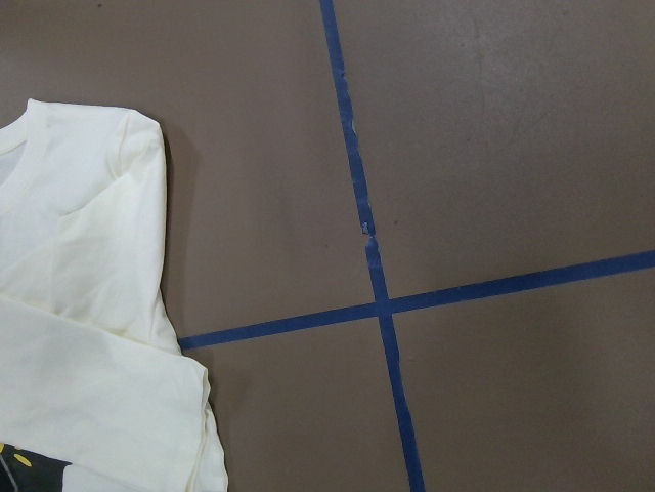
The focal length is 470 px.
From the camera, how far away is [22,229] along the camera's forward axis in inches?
17.95

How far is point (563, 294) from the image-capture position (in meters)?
0.298

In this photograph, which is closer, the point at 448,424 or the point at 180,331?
the point at 448,424

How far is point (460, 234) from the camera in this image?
0.321 meters

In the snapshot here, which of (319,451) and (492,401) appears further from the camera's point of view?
(319,451)

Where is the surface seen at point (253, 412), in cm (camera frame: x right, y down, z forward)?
(-5.8, 12.9, 36.3)

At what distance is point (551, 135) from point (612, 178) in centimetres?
4.6

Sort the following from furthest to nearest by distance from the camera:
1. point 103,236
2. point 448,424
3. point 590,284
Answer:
point 103,236 > point 448,424 > point 590,284

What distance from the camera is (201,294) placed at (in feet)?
1.267

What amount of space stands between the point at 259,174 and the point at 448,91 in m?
0.154

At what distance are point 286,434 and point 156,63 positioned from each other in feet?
1.084

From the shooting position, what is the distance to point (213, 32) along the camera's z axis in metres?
0.399

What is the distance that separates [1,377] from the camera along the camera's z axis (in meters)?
0.449

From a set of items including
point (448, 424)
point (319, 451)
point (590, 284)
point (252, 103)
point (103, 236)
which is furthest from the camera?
point (103, 236)

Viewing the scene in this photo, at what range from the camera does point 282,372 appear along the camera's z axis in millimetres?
357

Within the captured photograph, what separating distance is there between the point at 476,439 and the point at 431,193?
0.166 meters

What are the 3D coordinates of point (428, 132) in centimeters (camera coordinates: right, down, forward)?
(7.0, -7.8, 33.3)

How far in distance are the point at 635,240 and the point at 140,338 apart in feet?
1.218

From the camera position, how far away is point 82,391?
1.357ft

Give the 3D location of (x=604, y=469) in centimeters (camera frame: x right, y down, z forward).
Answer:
(16.6, 13.6, 28.4)

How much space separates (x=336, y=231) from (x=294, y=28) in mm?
166

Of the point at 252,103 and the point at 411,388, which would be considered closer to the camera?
the point at 411,388

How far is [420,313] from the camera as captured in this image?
326 mm
